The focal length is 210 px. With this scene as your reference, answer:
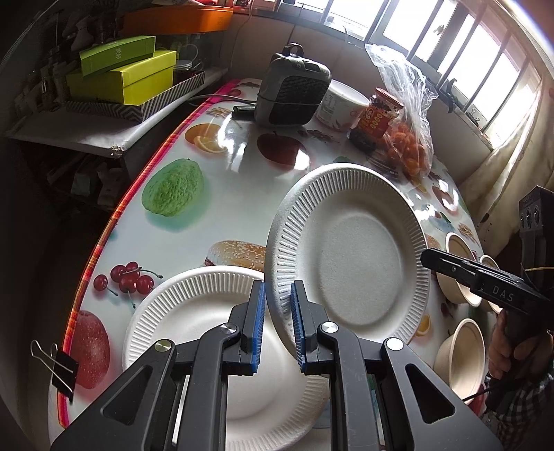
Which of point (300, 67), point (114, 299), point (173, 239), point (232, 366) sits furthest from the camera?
point (300, 67)

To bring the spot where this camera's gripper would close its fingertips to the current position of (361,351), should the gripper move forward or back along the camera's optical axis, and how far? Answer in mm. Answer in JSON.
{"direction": "back", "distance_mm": 66}

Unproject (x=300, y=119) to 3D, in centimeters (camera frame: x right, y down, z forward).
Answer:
(4.5, -20.4, 34.3)

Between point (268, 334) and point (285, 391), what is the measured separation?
0.057 m

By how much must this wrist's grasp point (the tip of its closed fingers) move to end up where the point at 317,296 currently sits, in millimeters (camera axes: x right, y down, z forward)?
(29, 9, 11)

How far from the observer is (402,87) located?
33.1 cm

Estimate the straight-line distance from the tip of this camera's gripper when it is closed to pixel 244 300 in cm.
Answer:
6.4

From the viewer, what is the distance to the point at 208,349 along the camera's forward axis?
0.067 meters

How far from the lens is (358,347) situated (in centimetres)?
6.7

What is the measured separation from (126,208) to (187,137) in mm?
145

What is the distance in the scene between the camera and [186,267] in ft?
0.619

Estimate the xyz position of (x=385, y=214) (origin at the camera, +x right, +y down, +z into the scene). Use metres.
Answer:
(0.103, -0.017, 0.181)

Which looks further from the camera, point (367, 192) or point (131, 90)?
point (131, 90)

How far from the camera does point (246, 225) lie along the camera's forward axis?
0.230 m

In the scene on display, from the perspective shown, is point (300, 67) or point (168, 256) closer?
point (168, 256)

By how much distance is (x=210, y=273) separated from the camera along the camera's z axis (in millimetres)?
176

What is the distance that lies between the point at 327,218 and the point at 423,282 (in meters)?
0.119

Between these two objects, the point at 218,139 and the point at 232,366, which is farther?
the point at 218,139

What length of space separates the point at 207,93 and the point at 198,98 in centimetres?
15.5

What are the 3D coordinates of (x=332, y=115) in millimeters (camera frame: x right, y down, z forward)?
(119, -245, 386)

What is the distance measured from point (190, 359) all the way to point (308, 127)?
423 millimetres

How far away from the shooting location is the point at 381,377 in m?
0.060

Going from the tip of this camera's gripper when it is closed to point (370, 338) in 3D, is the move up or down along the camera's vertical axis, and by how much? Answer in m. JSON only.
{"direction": "down", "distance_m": 0.049}

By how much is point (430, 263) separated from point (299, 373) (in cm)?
15.9

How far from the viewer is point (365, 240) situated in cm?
16.9

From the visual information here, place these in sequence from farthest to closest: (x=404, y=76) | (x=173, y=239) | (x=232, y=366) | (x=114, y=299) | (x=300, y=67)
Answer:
1. (x=404, y=76)
2. (x=300, y=67)
3. (x=173, y=239)
4. (x=114, y=299)
5. (x=232, y=366)

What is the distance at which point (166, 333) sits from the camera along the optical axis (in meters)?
0.149
